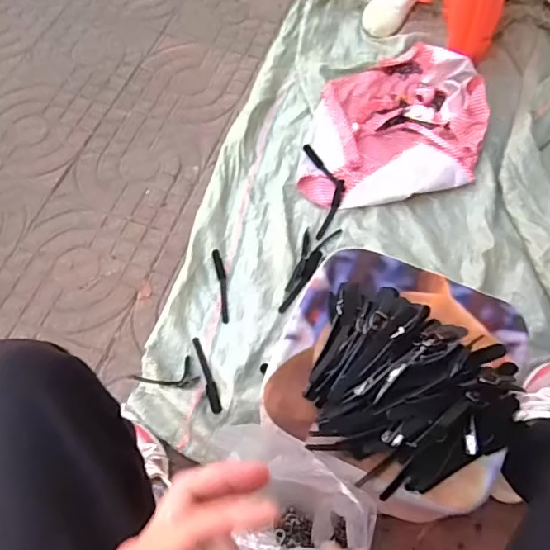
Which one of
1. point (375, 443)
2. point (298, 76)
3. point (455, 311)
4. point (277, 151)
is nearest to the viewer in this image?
point (375, 443)

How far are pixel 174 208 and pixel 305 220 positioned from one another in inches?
10.10

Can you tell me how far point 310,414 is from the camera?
1.817ft

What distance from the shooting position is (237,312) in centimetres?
89.5

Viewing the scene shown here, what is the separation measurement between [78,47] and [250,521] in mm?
1250

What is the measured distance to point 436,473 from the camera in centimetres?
51.7

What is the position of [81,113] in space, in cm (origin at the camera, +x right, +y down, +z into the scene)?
(-42.6, -35.5, 112.6)

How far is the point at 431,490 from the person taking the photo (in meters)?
0.520

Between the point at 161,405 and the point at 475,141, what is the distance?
0.794 m

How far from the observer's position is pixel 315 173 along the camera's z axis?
3.391 ft

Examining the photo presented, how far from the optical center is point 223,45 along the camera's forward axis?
4.067 ft

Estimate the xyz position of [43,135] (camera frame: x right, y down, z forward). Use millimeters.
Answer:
(-493, -298, 1091)

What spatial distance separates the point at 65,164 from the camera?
1.053m

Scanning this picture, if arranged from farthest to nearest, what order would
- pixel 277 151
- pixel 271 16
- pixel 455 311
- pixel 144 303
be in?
pixel 271 16
pixel 277 151
pixel 144 303
pixel 455 311

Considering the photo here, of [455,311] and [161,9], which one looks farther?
[161,9]

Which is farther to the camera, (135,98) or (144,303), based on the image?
(135,98)

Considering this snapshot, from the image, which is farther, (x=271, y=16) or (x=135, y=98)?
(x=271, y=16)

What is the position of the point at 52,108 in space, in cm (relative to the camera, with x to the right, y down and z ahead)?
(-49.0, -36.7, 112.8)

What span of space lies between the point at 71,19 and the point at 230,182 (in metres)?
0.666

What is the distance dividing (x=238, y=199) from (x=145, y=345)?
33.7 cm

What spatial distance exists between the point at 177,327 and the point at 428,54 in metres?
0.828

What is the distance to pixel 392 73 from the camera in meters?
1.197

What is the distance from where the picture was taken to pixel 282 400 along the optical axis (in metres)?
0.561
